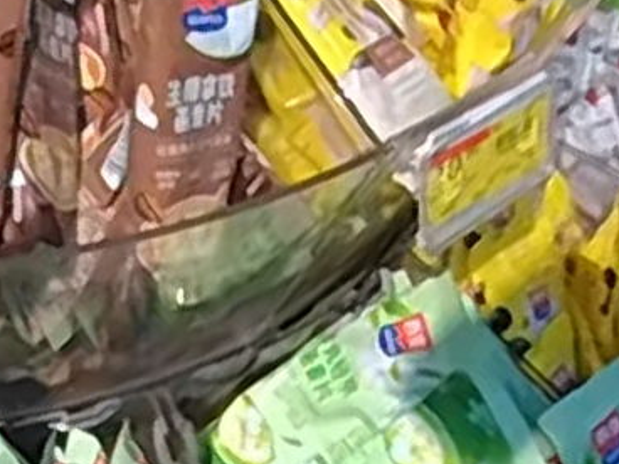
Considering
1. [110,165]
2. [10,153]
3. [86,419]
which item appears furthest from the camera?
[86,419]

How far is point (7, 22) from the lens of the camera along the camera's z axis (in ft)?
1.39

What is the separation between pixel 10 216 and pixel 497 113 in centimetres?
18.7

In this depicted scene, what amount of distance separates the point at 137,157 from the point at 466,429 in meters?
0.20

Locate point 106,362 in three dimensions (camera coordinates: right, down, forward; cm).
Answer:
(-8.9, 5.7, 53.1)

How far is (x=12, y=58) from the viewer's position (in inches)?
16.77

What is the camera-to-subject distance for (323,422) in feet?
1.83

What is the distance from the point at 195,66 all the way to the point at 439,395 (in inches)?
8.07

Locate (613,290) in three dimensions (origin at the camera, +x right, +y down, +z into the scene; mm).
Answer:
(172, 33, 713)

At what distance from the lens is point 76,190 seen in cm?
46.5

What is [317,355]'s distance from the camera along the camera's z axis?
55.8 cm

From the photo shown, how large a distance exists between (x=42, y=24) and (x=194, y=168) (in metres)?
0.08

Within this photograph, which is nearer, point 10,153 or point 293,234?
point 10,153

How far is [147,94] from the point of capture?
17.39 inches

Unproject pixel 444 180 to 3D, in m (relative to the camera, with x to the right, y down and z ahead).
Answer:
(0.050, -0.019, 0.461)

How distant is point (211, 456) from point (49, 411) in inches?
3.02

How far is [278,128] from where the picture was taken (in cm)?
51.5

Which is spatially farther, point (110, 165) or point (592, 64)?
point (592, 64)

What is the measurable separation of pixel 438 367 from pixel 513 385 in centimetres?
7.6

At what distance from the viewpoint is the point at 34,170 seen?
17.24 inches

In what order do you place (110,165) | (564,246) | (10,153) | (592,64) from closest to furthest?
(10,153) → (110,165) → (564,246) → (592,64)

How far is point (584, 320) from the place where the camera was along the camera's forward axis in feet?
2.28

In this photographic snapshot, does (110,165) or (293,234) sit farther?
(293,234)
